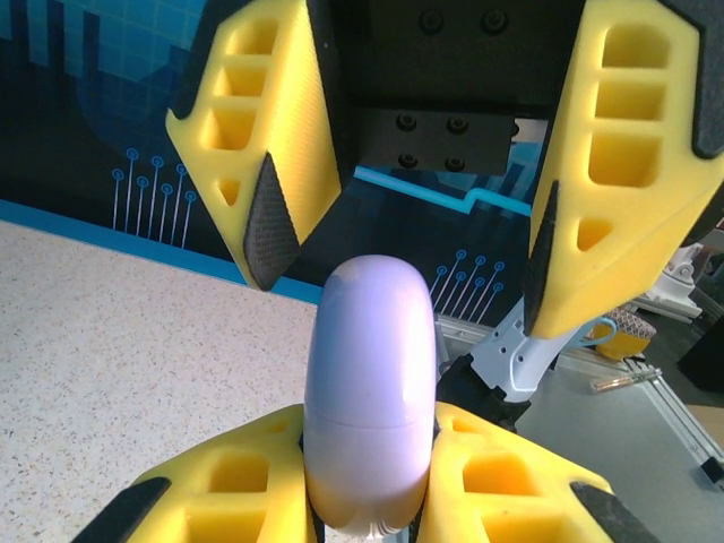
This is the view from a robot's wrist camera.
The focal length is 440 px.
**Question:** does the camera sit more than 0.07 metres from pixel <382, 128>
Answer yes or no.
**Answer:** Yes

**Question:** Give me the direct distance from pixel <247, 212> to the lilac charging case at <372, 375>.
**Answer:** Roughly 0.041 metres in a straight line.

**Question:** Which lies at the greater depth: the lilac charging case at <372, 375> or pixel <72, 138>?
**Answer:** Pixel <72, 138>.

**Question:** In terms of distance to the camera, which is greater: pixel <462, 31> or pixel <247, 212>?
**Answer:** Farther: pixel <462, 31>

**Question:** Range to pixel <646, 187>?
**Answer:** Roughly 0.071 metres from the viewpoint.

**Question:** Which object, pixel <632, 239> or pixel <444, 276>, has more distance to the camera?
**Answer:** That's pixel <444, 276>.

